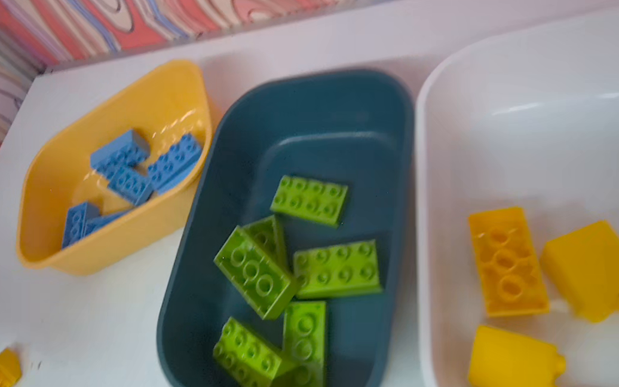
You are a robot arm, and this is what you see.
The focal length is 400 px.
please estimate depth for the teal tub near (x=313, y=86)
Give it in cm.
34.2 cm
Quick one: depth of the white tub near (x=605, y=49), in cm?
28.9 cm
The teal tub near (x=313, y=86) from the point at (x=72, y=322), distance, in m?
0.335 m
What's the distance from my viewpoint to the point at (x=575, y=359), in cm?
25.2 cm
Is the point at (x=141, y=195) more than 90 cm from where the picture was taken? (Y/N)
N
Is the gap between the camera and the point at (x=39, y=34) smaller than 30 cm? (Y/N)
N
